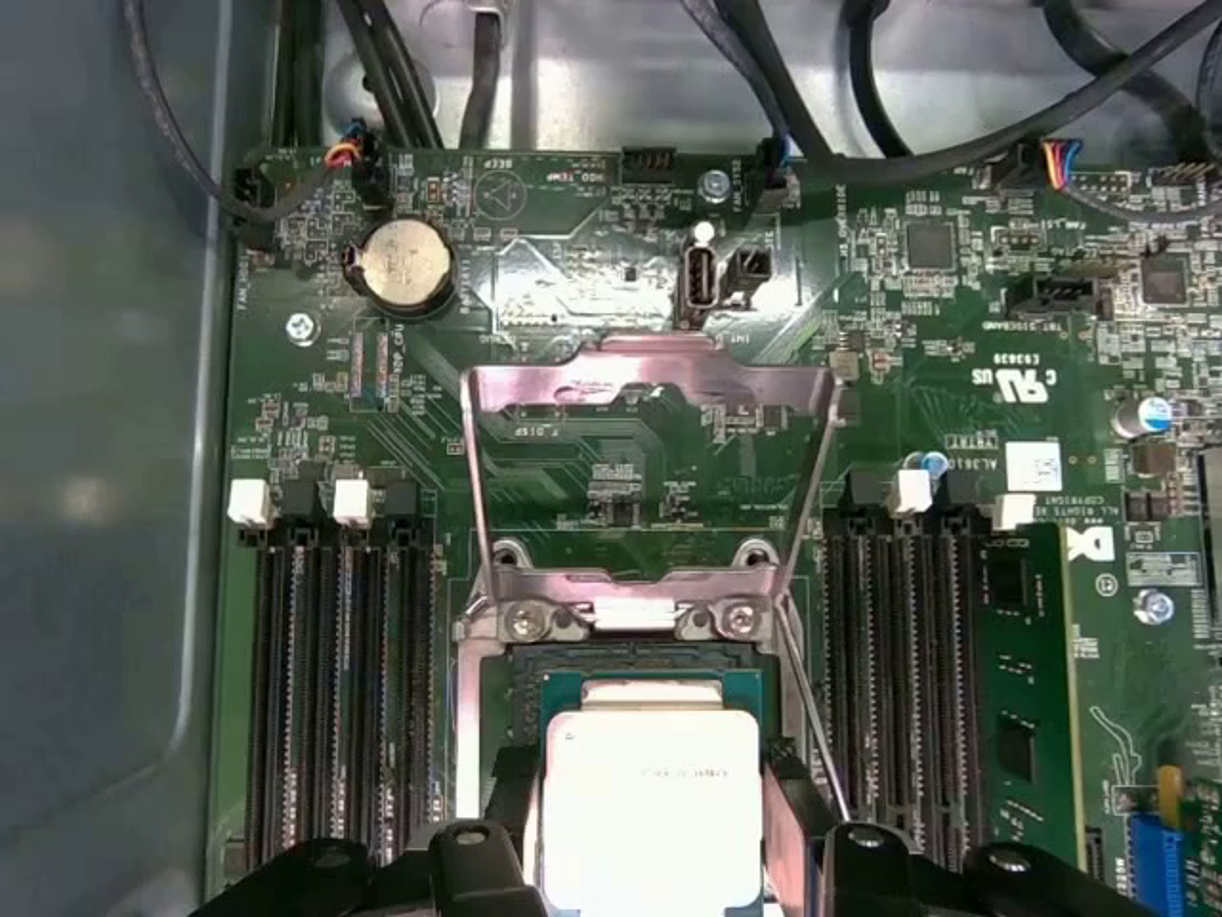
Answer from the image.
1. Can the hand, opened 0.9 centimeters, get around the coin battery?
no
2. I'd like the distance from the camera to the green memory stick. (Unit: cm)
About 15.3 centimeters.
